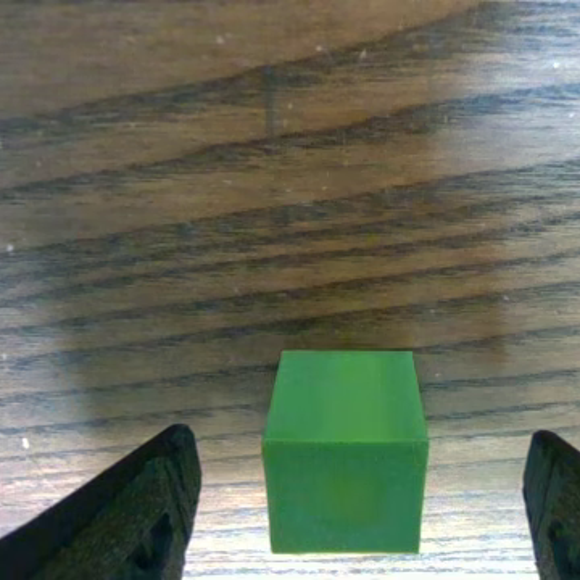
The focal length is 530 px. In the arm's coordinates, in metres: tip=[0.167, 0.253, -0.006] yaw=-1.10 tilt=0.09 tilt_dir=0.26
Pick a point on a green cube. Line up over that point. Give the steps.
Green cube: pixel (347, 459)
Where the gripper would land: (360, 457)
Gap right in the picture ≈ -0.003 m
Gap up in the picture ≈ 0.013 m
Picture right, in the arm's axes = (cos(yaw), sin(yaw)) = (cos(-1.10), sin(-1.10)) = (0.454, -0.891)
Picture up, in the arm's axes = (-sin(yaw), cos(yaw)) = (0.891, 0.454)
Move = gap right × picture right + gap up × picture up = -0.003 × (0.454, -0.891) + 0.013 × (0.891, 0.454) = (0.010, 0.009) m
Goal = tip + move = (0.167, 0.253) + (0.010, 0.009) = (0.177, 0.262) m
Distance to move = √(0.010² + 0.009²) = 0.013 m
Lined up to begin with (within 0.02 m)? 0.013 < 0.02, so yes
